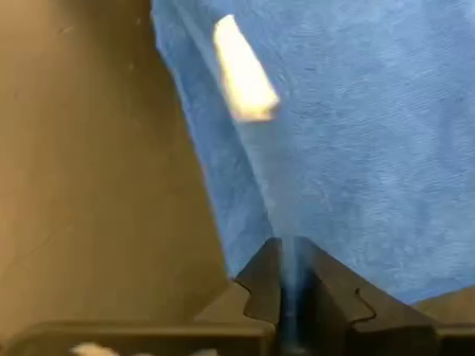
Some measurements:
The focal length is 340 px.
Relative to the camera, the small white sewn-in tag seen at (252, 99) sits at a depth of 14.1 centimetres.
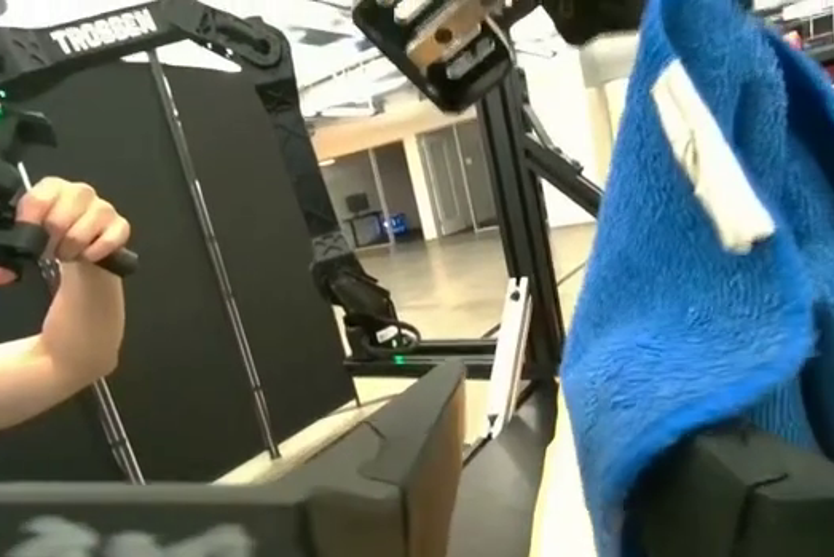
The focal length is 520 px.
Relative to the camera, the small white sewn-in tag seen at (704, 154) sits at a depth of 8.9 centimetres.
